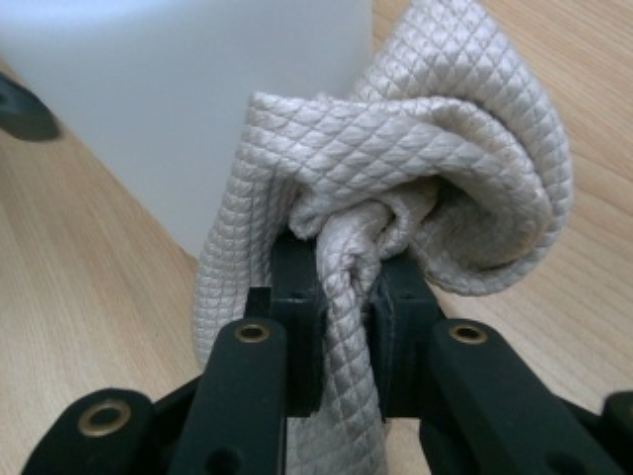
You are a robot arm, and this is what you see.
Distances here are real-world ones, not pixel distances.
Going straight from the point at x=402, y=131 to the point at x=32, y=402 covers 172 mm.
Going straight from the point at x=630, y=268 to the point at x=121, y=218 covers 201 mm.
Going straight from the point at x=531, y=420 to the point at x=457, y=339 covers 19 mm.
The camera's distance to the point at x=121, y=218 comes out to 190 mm.
